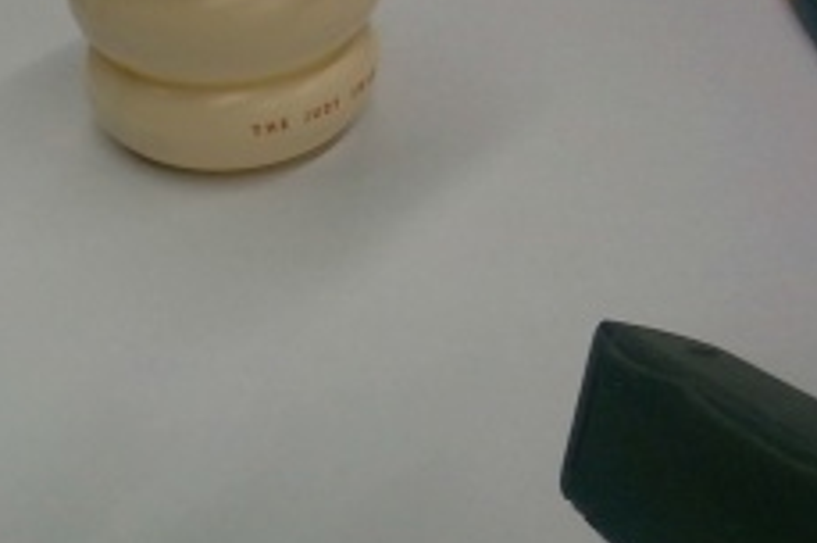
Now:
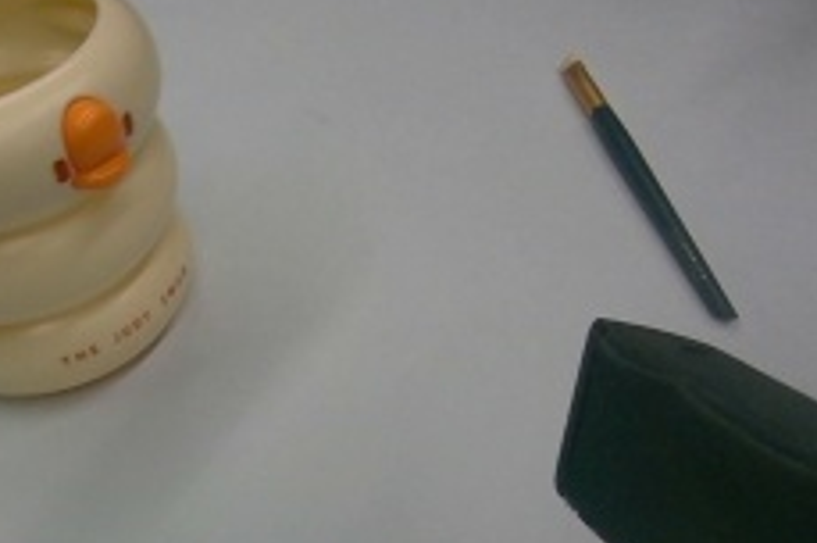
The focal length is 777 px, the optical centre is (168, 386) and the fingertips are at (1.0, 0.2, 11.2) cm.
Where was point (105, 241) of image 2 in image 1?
[314, 11]
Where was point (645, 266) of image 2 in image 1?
out of view
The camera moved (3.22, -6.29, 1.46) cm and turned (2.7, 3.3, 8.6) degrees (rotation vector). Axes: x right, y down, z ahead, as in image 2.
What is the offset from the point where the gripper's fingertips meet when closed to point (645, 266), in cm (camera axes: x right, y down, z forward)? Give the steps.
In image 1: out of view, so can't triangulate
Estimated depth ≈ 24.8 cm
Right of the camera ≈ 15.4 cm
Down from the camera ≈ -3.9 cm
From the fingertips = (right, down, depth) - fingertips = (15.4, -3.9, 24.8) - (1.0, 0.2, 11.2) = (14.4, -4.1, 13.6) cm
Between the fingers? no
